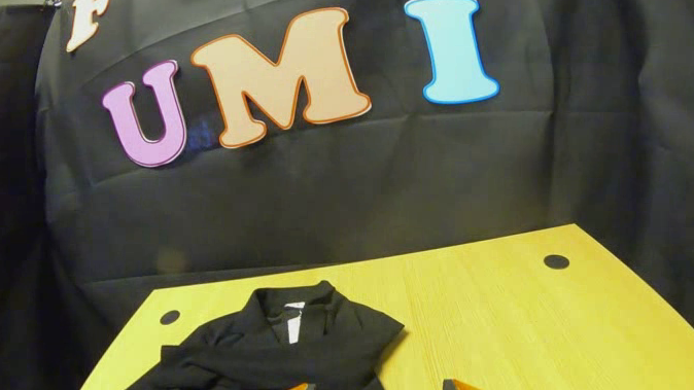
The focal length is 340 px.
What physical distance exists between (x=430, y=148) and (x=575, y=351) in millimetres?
514

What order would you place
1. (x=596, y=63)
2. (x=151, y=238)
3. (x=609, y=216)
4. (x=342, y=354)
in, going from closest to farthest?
(x=342, y=354) → (x=596, y=63) → (x=609, y=216) → (x=151, y=238)

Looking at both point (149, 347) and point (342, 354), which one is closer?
point (342, 354)

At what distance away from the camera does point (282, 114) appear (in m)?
0.712

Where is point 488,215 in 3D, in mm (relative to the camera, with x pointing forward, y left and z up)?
(714, -315, -41)

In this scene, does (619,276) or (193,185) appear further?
(193,185)

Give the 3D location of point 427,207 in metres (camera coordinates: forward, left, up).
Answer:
(0.729, -0.176, -0.026)

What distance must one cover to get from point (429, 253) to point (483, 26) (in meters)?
0.574

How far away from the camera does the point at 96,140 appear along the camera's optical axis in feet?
2.409

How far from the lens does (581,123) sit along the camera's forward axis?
24.50 inches

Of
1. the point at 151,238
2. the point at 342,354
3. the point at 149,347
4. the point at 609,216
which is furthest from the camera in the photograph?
the point at 151,238

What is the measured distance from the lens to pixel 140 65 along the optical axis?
27.12 inches

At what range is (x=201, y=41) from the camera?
670 millimetres

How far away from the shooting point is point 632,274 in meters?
0.441

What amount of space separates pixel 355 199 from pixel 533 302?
1.444 ft

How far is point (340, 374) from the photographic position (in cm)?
35.8

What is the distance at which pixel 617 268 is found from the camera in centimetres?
47.3

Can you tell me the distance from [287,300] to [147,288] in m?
0.578

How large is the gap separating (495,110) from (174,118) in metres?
0.714

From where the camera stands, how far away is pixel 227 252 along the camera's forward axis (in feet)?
2.704

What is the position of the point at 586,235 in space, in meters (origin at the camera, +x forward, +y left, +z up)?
(0.621, -0.532, -0.070)

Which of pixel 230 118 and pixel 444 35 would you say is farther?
pixel 230 118

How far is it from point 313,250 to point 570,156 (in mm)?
654
